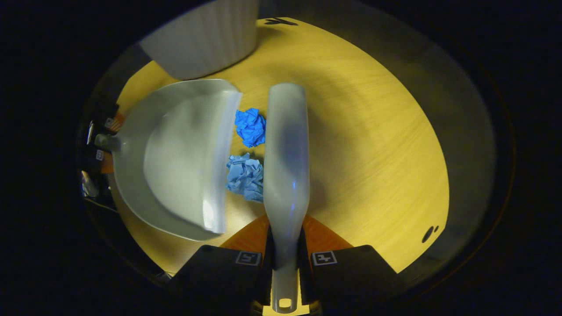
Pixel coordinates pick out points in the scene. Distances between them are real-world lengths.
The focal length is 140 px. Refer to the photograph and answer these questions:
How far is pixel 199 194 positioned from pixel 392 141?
0.905ft

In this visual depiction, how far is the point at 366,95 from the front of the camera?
167 mm

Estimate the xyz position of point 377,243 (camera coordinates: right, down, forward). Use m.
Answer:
(0.150, 0.145, 0.143)

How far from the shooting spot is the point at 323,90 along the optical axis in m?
0.16

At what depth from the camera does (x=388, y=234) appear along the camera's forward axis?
145 millimetres

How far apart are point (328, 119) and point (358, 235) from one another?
0.18 meters

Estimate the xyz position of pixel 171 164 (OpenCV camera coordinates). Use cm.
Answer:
(-14.5, 0.4, 14.3)

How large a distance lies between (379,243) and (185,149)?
1.048ft

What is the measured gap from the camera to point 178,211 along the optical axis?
13.8cm

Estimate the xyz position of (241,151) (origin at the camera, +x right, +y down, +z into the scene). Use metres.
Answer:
(-0.044, -0.012, 0.147)

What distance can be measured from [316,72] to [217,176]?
0.21 m

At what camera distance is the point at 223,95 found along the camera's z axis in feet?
0.50

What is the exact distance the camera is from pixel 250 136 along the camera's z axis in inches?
5.28

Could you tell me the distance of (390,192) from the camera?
15.2cm

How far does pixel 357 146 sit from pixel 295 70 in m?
0.15

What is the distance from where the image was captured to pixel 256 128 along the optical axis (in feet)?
0.43

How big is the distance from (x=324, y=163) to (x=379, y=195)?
97 millimetres

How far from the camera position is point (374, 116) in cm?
16.2
